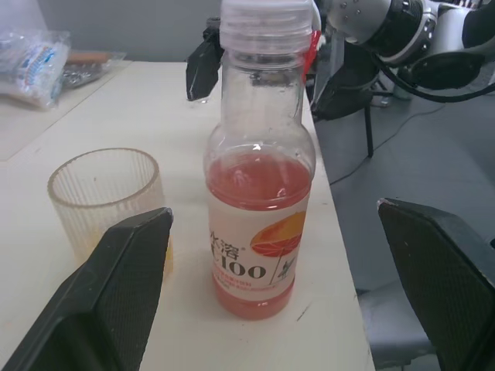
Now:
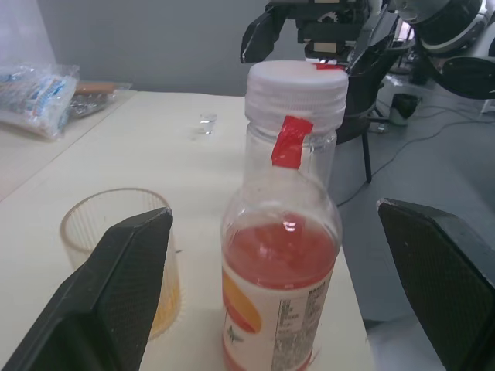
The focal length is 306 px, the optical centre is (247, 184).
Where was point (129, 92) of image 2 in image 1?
[124, 62]
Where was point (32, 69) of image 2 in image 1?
[21, 37]
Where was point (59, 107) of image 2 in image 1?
[52, 76]
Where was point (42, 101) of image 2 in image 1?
[34, 69]
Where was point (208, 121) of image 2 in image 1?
hidden
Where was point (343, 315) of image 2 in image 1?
[333, 274]
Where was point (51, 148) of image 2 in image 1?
[45, 118]
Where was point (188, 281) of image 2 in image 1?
[181, 243]
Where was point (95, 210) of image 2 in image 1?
[84, 170]
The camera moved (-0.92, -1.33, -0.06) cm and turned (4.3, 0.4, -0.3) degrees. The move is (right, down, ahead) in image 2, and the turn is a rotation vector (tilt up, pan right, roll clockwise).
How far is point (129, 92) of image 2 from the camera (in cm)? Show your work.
In image 1: (124, 62)
Lens distortion: small
Without the rotation = (124, 62) rotated by (-4.3, -0.4, 0.3) degrees = (125, 87)
Parallax in y = 87 - 92 = -5 px, too small to triangulate
Depth by eye: about 72.1 cm
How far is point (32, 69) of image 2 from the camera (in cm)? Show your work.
In image 1: (21, 37)
Lens distortion: small
Without the rotation = (21, 37) rotated by (-4.3, -0.4, 0.3) degrees = (26, 63)
Parallax in x = 26 - 32 = -6 px, too small to triangulate
Depth by eye: about 53.8 cm
